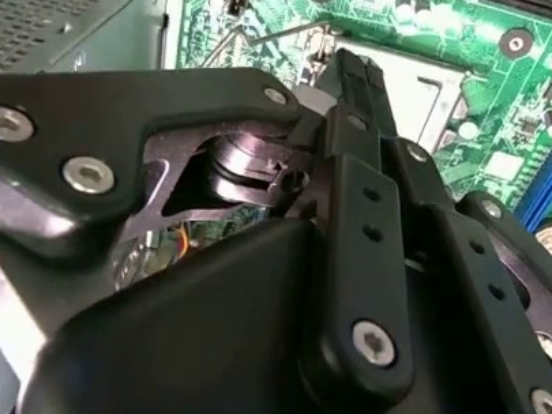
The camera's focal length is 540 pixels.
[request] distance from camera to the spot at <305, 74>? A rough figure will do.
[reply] 21 cm.
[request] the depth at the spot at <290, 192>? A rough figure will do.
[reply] 13 cm.
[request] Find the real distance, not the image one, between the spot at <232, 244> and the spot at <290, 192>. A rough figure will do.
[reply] 4 cm.
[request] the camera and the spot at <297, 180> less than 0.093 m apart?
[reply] No.
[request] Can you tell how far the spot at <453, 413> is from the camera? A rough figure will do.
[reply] 8 cm.
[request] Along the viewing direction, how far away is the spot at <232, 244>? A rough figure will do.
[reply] 9 cm.
